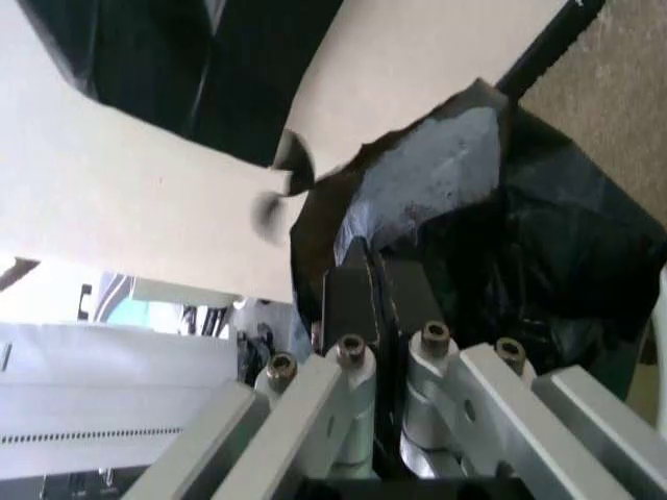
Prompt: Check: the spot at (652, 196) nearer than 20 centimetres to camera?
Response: No.

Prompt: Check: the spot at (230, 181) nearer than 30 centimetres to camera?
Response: No.

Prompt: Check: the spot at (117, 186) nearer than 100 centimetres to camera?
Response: Yes.

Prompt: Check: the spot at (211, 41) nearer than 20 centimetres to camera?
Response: No.

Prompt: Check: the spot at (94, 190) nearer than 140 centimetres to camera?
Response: Yes.

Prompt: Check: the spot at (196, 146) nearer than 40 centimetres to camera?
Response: No.

